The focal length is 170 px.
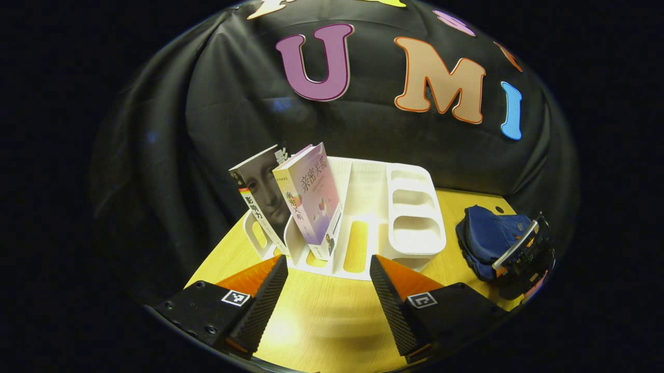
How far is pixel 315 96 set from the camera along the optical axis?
1.397 feet

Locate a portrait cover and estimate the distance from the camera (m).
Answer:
[262, 200], 0.276 m

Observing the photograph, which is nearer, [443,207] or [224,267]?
[224,267]

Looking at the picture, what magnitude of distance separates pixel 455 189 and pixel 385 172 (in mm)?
441

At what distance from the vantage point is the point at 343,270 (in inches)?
12.61

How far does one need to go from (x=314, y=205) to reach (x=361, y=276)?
0.660 ft

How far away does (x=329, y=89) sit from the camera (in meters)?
0.39

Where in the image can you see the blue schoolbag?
(485, 235)

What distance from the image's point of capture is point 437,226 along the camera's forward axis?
0.23m

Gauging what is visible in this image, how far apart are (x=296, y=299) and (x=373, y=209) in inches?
13.00

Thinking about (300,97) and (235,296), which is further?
(300,97)

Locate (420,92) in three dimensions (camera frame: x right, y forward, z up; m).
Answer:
(0.252, 0.352, 0.317)

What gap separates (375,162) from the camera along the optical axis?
379mm

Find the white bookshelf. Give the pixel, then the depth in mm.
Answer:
[415, 217], 258 mm

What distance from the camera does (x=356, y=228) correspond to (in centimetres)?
44.6

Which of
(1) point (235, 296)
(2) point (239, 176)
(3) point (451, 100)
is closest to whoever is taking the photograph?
(1) point (235, 296)

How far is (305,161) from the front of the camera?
10.90 inches

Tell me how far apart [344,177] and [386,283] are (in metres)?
0.34

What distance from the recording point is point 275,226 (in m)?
0.31

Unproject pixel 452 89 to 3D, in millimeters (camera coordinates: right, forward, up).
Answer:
(358, 313, 342)
